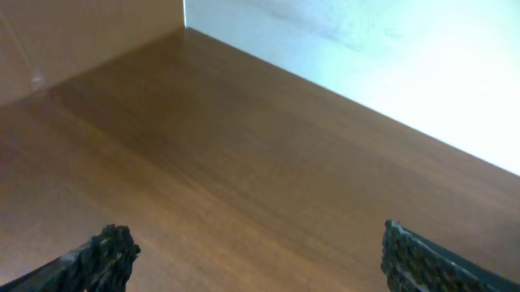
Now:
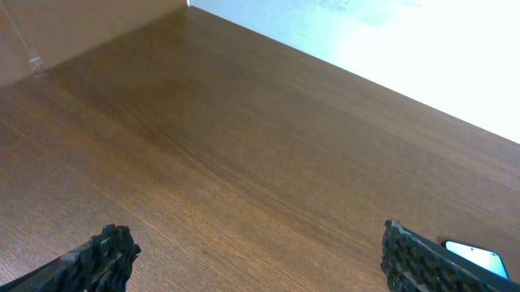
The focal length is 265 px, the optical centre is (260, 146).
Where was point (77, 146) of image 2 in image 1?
[76, 164]
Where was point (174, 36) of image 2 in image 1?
[171, 57]
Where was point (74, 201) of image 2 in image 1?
[72, 218]
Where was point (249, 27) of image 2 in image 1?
[243, 50]
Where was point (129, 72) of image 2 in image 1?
[128, 92]
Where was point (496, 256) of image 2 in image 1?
hidden
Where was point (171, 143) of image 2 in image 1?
[167, 161]
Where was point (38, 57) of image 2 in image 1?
[41, 78]
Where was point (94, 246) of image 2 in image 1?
on the gripper
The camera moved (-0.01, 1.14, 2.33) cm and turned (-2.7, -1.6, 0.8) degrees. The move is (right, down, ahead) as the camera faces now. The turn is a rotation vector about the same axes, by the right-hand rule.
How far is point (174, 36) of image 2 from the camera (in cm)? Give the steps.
In image 1: (171, 57)
Lens distortion: small
Without the rotation = (171, 57) rotated by (2.7, 1.6, -0.8) degrees = (176, 45)
Parallax in y = 45 - 36 = 9 px, too small to triangulate
Estimated depth: about 60.2 cm
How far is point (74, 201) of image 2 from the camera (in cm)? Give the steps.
In image 1: (72, 218)
Lens distortion: small
Without the rotation = (72, 218) rotated by (2.7, 1.6, -0.8) degrees = (86, 206)
Parallax in x = 86 - 74 = 12 px
Pixels from centre = 86 - 260 = -174 px
Depth = (focal length * move right - pixels from centre * move ahead) / parallax = (265 * (-0.01) - (-174) * 2.33) / 12 = (-2.65 - (-405.42)) / 12 = 402.77 / 12 = 33.6 cm
